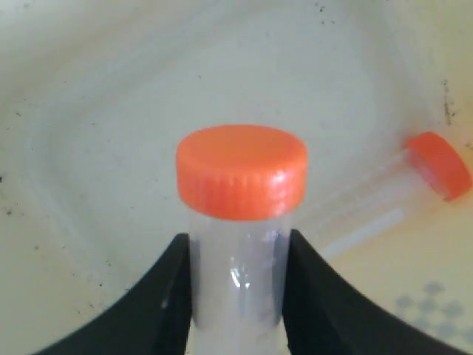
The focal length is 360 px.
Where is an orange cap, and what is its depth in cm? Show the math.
Position in the image: (436, 159)
Endpoints: (415, 136), (464, 193)
Apparent span = sqrt((464 - 415)**2 + (193 - 136)**2) = 75 px
True span ~ 4.3 cm
Depth = focal length * true span / apparent span = 360 * 4.3 / 75 = 20.6 cm
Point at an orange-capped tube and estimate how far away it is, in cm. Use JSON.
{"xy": [242, 173], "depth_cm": 8.6}
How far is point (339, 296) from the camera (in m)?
0.08
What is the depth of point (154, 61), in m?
0.19
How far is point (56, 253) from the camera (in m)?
0.21
